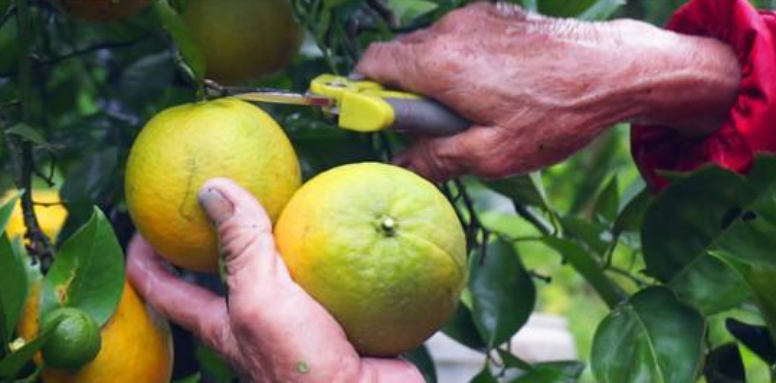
Estimate how far the small green fruit near (71, 339) lies from the yellow-green orange near (376, 254) in the physical scene. I need it in cm.
Answer:
13.6cm
How far are the green leaf near (696, 236) and the pruning shears near (360, 107) from each other, in cm?
Answer:
19.6cm
Distance of the green leaf near (696, 236) from the lens, in cm?
Answer:
101.0cm
Quick one: the spot at (732, 58) nearer the lens than the yellow-green orange near (376, 254)?
Answer:
No
